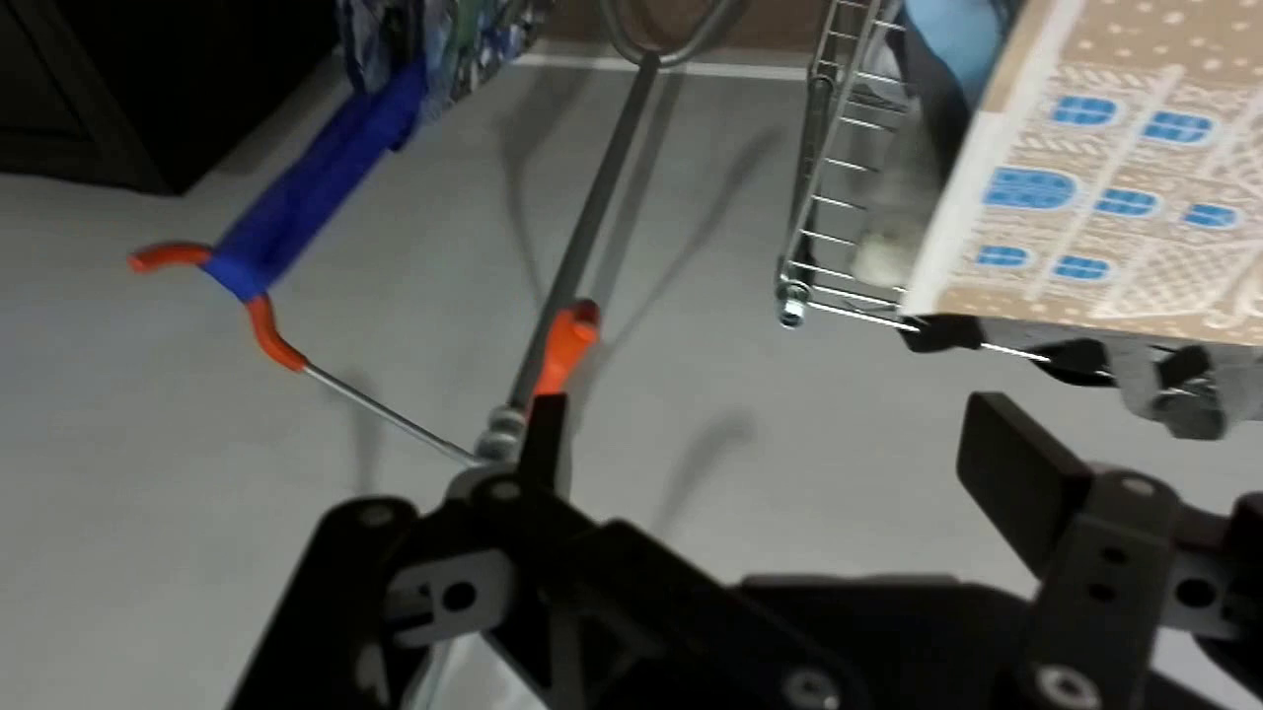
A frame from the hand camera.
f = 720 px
Query: Would you mind estimating how wide the blue fabric strap at (370,126) is?
Result: 4.8 cm
